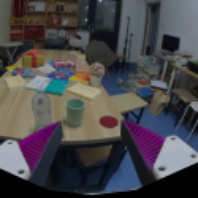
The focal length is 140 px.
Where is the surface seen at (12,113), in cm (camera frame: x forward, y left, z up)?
(59.2, 42.8, -9.4)

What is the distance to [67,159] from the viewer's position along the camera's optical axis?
1.197m

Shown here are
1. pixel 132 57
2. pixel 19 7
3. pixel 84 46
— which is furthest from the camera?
pixel 132 57

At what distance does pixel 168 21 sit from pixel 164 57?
0.897 m

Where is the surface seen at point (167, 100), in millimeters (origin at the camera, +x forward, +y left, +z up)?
(1946, -1038, -68)

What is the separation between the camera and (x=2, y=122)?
51.6 centimetres

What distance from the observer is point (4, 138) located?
46.3cm

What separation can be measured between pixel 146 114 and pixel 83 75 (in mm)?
1352

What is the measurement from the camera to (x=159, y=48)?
2982mm

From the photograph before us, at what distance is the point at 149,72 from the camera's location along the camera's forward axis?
2396mm

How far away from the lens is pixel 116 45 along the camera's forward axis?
3.628m

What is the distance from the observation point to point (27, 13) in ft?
8.341

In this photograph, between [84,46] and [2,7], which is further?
[84,46]

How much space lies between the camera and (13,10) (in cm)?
229.0

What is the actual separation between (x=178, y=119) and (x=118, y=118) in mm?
1572

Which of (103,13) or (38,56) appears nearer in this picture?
(38,56)

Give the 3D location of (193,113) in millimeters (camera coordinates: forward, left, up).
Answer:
(1723, -1428, -303)

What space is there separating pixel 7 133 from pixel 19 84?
0.440m

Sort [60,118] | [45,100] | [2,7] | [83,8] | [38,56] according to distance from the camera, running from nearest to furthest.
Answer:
[45,100], [60,118], [38,56], [2,7], [83,8]

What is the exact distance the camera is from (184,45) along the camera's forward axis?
2.081 metres

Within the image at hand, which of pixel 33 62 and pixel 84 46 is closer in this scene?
pixel 33 62

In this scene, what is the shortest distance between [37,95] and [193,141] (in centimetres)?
195.7

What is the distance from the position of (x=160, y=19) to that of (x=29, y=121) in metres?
3.352
